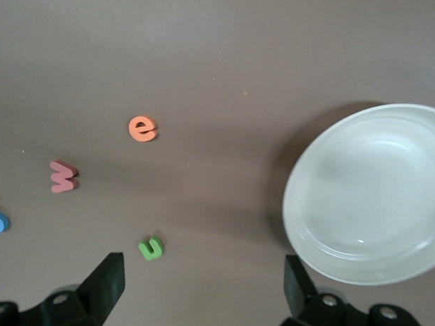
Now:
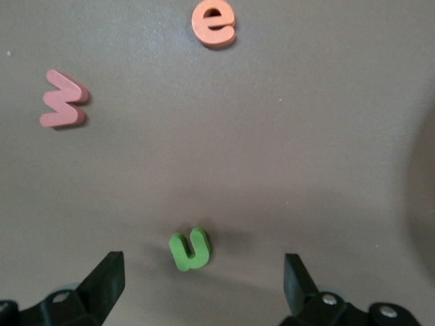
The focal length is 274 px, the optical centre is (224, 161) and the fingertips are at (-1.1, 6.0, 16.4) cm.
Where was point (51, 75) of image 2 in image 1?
[52, 165]
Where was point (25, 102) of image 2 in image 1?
[40, 180]
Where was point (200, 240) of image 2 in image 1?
[156, 243]
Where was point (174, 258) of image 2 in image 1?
[142, 254]
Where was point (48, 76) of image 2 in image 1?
[51, 165]
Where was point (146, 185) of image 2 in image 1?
[119, 217]
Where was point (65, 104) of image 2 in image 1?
[64, 180]
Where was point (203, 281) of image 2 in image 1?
[161, 265]
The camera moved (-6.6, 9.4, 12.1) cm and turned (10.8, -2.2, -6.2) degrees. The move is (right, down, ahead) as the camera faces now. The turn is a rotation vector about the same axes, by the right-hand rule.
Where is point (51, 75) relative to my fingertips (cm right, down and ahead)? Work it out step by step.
Match in image 1: (52, 165)
Lens distortion: small
Without the rotation = (52, 165) rotated by (-10.8, 2.2, 6.2) degrees = (62, 199)
Parallax in y = 199 - 75 = 124 px
Pixels from centre = 199 - 161 = 38 px
Depth = (focal length · move down - pixels from centre · move ahead) / parallax = (274 · 9.4 - 38 · 12.1) / 124 = (2575.6 - 459.8) / 124 = 2115.8 / 124 = 17.1 cm
Right of the camera ≈ -11.0 cm
Down from the camera ≈ -5.4 cm
Offset = (right, down, depth) - fingertips = (-11.0, -5.4, 17.1) - (-1.1, 6.0, 16.4) = (-9.9, -11.4, 0.7) cm
Between the fingers? no
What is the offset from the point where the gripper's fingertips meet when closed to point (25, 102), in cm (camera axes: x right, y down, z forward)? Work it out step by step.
Match in image 1: (40, 180)
Lens distortion: small
Without the rotation = (40, 180) rotated by (-10.8, 2.2, 6.2) degrees = (47, 212)
Parallax in y = 212 - 102 = 110 px
Pixels from centre = 212 - 161 = 51 px
Depth = (focal length · move down - pixels from centre · move ahead) / parallax = (274 · 9.4 - 51 · 12.1) / 110 = (2575.6 - 617.1) / 110 = 1958.5 / 110 = 17.8 cm
Right of the camera ≈ -13.1 cm
Down from the camera ≈ -3.9 cm
Offset = (right, down, depth) - fingertips = (-13.1, -3.9, 17.8) - (-1.1, 6.0, 16.4) = (-12.0, -9.9, 1.4) cm
Between the fingers? no
